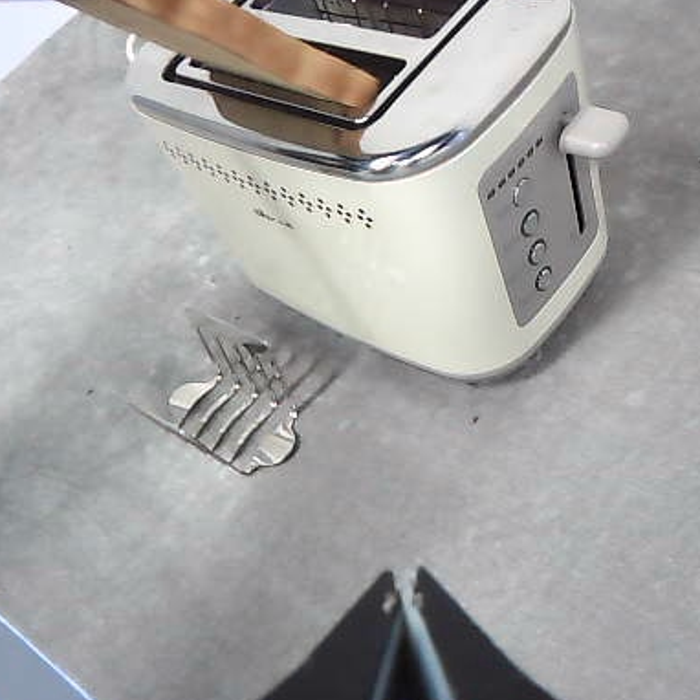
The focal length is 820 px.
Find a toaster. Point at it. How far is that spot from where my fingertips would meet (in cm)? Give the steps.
Where the fingertips would meet: pixel (411, 629), depth ≈ 12.3 cm
Toaster: pixel (429, 222), depth ≈ 38.5 cm
Forward = object depth − fingertip depth = 38.5 − 12.3 = 26.2 cm
Right of the fingertips ≈ 1.1 cm
Down from the fingertips ≈ -12.7 cm
Total distance = √(forward² + right² + down²) = √(26.2² + 1.1² + (-12.7)²) = 29.1 cm
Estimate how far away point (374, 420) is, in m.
0.514
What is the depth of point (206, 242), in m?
0.663
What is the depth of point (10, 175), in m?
0.813
